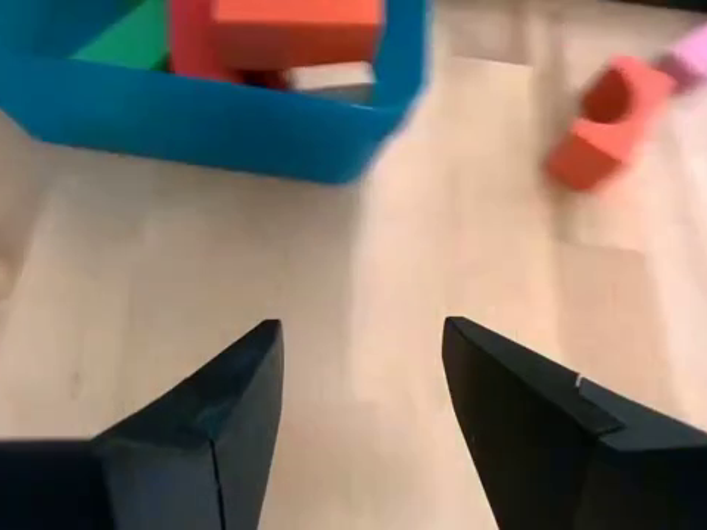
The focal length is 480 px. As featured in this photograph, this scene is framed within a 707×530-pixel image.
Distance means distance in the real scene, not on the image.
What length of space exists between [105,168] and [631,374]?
25.5 centimetres

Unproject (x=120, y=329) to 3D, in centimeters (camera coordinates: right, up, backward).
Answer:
(-9.7, -2.6, -18.9)

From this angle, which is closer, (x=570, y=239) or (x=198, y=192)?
(x=198, y=192)

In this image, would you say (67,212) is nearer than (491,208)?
Yes

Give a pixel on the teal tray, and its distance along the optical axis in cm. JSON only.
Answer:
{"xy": [212, 124], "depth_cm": 18.1}

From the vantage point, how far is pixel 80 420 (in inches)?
6.89

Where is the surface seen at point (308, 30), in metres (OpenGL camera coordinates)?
(-0.016, 0.085, -0.169)

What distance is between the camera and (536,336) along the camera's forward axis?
219 mm

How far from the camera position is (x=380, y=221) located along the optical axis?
22.5 centimetres

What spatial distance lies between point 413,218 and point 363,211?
0.079 ft

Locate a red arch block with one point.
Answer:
(601,118)

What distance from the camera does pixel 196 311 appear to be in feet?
0.65

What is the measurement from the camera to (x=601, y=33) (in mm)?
292

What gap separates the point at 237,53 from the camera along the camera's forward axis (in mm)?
175

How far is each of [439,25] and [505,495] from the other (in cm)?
26.1

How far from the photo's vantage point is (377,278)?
21.6 cm

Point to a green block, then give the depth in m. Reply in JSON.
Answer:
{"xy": [139, 37], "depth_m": 0.200}

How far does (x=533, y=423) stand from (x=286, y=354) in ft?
0.45

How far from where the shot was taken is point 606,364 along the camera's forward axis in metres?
0.22

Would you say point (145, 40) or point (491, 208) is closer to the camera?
point (145, 40)
